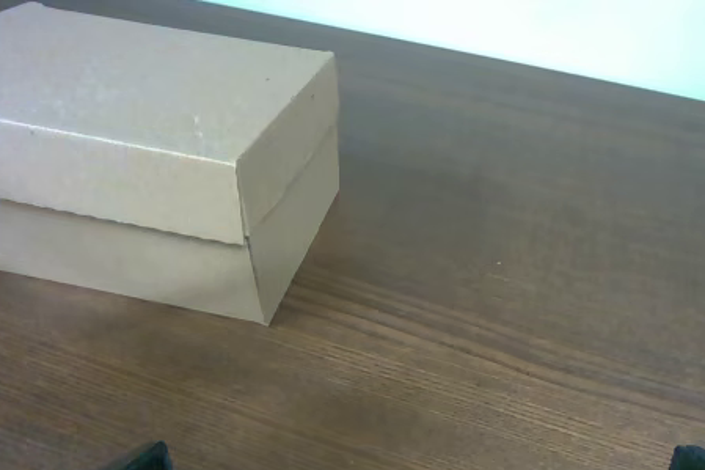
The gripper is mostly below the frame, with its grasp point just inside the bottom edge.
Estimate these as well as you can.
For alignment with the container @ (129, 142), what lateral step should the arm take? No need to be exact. Left 5 inches.
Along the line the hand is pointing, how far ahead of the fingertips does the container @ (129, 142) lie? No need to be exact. 6 inches.
